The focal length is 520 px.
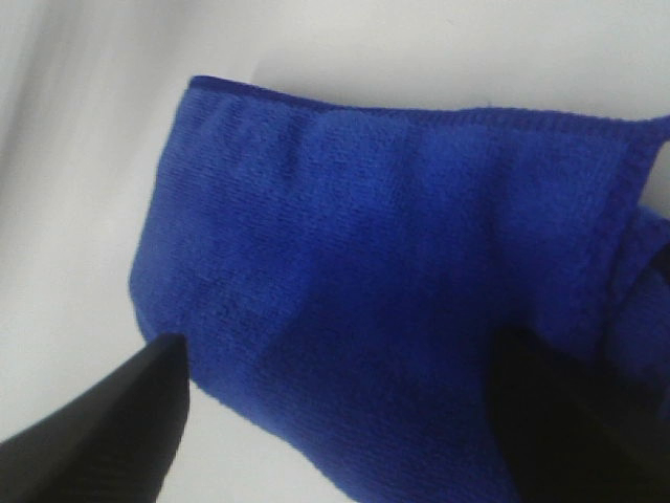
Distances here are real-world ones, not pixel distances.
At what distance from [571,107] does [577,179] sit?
0.180ft

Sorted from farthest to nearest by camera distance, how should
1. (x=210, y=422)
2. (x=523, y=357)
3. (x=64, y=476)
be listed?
(x=210, y=422), (x=523, y=357), (x=64, y=476)

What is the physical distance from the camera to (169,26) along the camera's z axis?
0.722 ft

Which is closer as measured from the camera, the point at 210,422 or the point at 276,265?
the point at 276,265

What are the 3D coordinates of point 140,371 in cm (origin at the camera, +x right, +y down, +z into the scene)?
(-3.6, 2.5, 9.7)

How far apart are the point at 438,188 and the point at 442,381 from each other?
4.6 centimetres

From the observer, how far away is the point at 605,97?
149 mm

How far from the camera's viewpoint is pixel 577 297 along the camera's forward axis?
0.346 ft

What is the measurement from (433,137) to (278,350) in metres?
0.068

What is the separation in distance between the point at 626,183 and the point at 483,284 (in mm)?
36

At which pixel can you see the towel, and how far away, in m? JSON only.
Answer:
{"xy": [398, 272], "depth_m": 0.131}

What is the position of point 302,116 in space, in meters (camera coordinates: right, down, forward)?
(-0.009, -0.033, 0.148)

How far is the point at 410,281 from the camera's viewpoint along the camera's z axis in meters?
0.129

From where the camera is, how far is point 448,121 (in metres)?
0.127

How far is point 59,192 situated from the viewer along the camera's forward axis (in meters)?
0.249

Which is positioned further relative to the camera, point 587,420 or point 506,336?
point 506,336

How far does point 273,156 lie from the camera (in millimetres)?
148

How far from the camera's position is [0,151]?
0.266 metres
